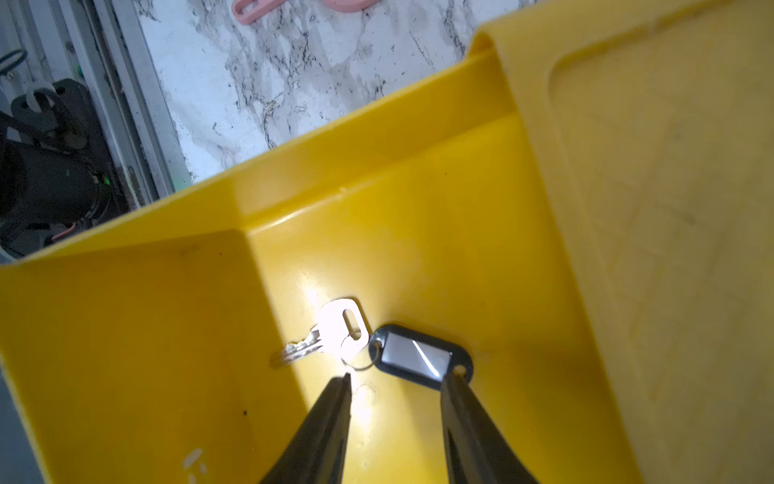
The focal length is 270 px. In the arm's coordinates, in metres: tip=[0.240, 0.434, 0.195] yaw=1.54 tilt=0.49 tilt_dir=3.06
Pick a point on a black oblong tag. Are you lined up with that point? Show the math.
Black oblong tag: at (420, 356)
Going straight down, the gripper lands at: (388, 360)
Error right in the picture ≈ 0.014 m
Error up in the picture ≈ 0.002 m
Picture right, in the arm's axes = (cos(yaw), sin(yaw)) = (cos(1.54), sin(1.54)) = (0.031, 1.000)
Picture up, in the arm's axes = (-sin(yaw), cos(yaw)) = (-1.000, 0.031)
Move = error right × picture right + error up × picture up = 0.014 × (0.031, 1.000) + 0.002 × (-1.000, 0.031) = (-0.002, 0.014) m
New position = tip + move = (0.240, 0.434) + (-0.002, 0.014) = (0.238, 0.448) m
Length of the move = √((-0.002)² + 0.014²) = 0.014 m
Lined up (within 0.02 m)? 0.014 < 0.02, so yes
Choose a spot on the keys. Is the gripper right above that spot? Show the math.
Keys: at (335, 331)
Going straight down, the gripper lands at: (388, 360)
Error right in the picture ≈ -0.026 m
Error up in the picture ≈ 0.011 m
Picture right, in the arm's axes = (cos(yaw), sin(yaw)) = (cos(1.54), sin(1.54)) = (0.031, 1.000)
Picture up, in the arm's axes = (-sin(yaw), cos(yaw)) = (-1.000, 0.031)
Move = error right × picture right + error up × picture up = -0.026 × (0.031, 1.000) + 0.011 × (-1.000, 0.031) = (-0.012, -0.026) m
New position = tip + move = (0.240, 0.434) + (-0.012, -0.026) = (0.228, 0.408) m
Length of the move = √((-0.012)² + (-0.026)²) = 0.029 m
Lined up (within 0.02 m)? 0.029 ≥ 0.02, so no
